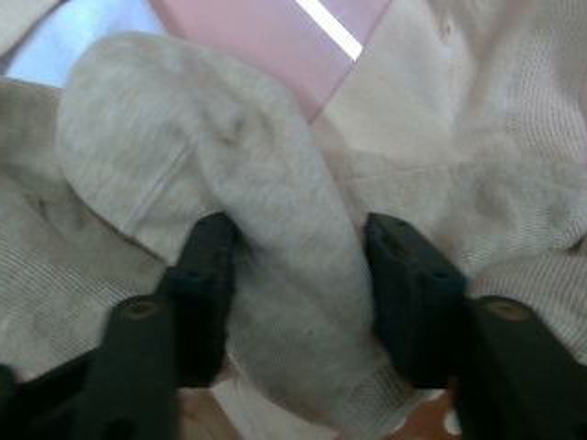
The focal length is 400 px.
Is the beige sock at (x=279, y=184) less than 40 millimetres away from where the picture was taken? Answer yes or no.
No
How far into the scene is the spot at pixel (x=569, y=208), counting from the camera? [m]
Approx. 0.099 metres
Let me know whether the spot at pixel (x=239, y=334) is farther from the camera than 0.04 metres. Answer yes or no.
Yes
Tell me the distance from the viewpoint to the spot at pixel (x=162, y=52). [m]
Approx. 0.095 metres
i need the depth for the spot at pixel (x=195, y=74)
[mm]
Approx. 97 millimetres
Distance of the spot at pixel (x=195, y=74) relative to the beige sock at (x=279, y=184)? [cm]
Approx. 3.5 centimetres
